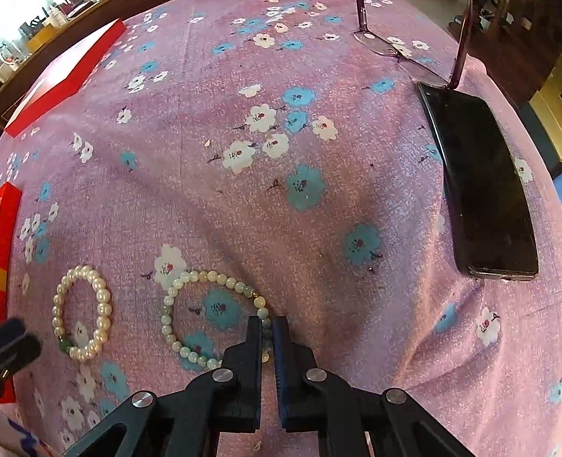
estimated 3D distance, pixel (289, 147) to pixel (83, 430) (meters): 0.257
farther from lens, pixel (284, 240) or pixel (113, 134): pixel (113, 134)
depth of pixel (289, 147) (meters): 0.163
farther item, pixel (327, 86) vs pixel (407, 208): pixel (327, 86)
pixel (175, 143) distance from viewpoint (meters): 0.178
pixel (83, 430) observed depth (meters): 0.102
